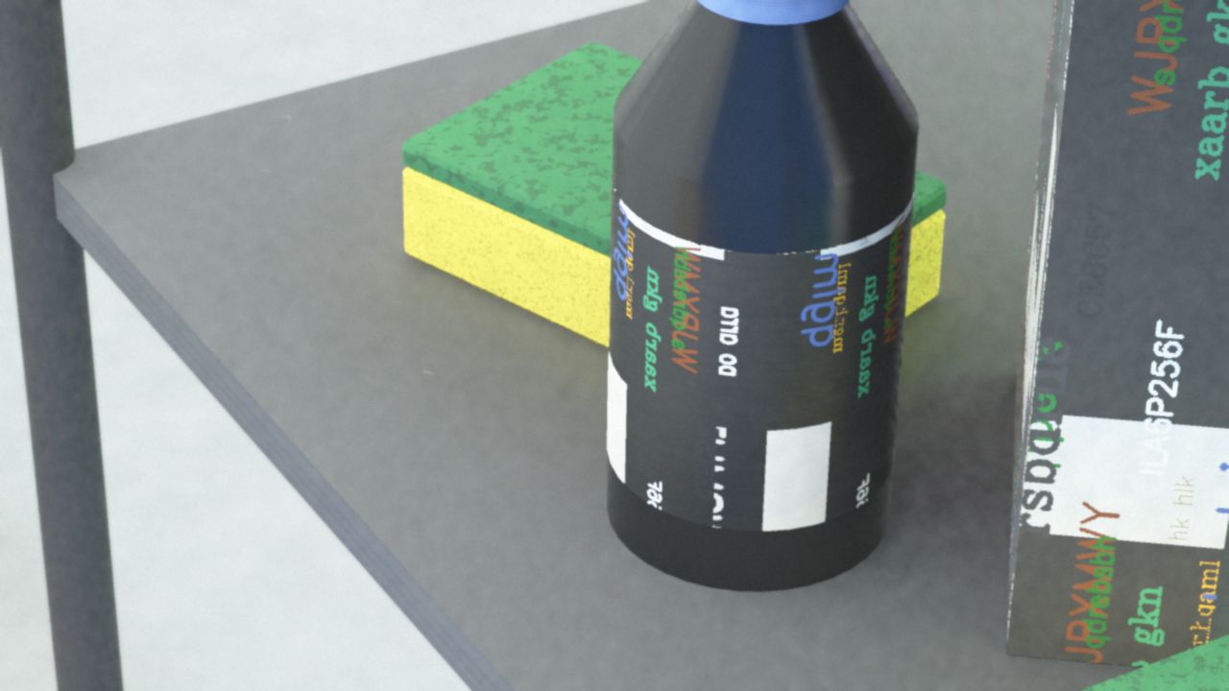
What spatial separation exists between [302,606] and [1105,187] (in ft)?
5.45

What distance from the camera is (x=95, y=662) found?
834 millimetres

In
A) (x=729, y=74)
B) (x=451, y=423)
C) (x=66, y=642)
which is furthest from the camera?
(x=66, y=642)

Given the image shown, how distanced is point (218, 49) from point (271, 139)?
2.12 metres

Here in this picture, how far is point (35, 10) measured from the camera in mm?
730

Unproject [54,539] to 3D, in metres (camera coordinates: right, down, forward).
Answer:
(-0.145, 0.050, 0.813)

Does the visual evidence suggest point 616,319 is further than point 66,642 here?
No

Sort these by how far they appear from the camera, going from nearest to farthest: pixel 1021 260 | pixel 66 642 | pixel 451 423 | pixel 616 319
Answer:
pixel 616 319
pixel 451 423
pixel 1021 260
pixel 66 642

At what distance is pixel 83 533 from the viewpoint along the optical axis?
0.81 metres

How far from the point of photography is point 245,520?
2249 millimetres

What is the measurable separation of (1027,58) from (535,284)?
18.0 cm

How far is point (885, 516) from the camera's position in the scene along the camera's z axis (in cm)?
63.3

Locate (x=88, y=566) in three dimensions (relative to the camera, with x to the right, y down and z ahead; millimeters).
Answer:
(-137, 58, 818)

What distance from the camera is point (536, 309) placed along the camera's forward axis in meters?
0.70

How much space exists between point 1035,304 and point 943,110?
0.20 meters

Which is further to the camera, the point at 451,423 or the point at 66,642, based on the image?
the point at 66,642

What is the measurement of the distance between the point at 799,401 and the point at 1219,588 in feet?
0.32

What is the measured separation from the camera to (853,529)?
62.0cm

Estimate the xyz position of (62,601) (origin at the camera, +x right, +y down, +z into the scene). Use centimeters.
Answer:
(-14.4, 6.7, 82.3)

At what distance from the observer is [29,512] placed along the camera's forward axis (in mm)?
2254

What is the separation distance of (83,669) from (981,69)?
284 millimetres

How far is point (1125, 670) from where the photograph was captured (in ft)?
1.97

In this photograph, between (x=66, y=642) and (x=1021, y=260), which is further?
(x=66, y=642)
